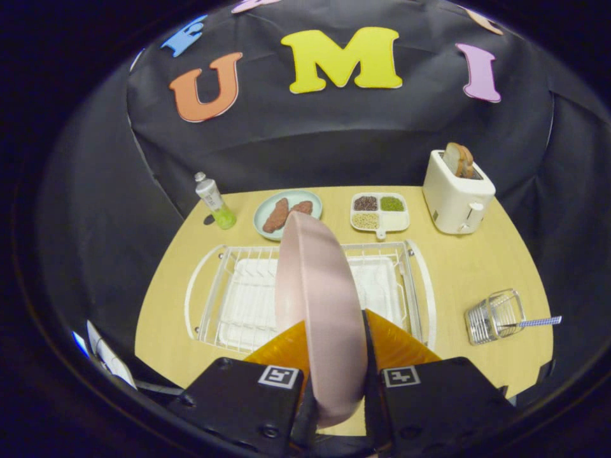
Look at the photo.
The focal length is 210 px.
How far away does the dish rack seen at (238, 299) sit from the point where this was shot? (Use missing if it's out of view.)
0.428 m.
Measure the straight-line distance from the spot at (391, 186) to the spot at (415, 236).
0.341 m.
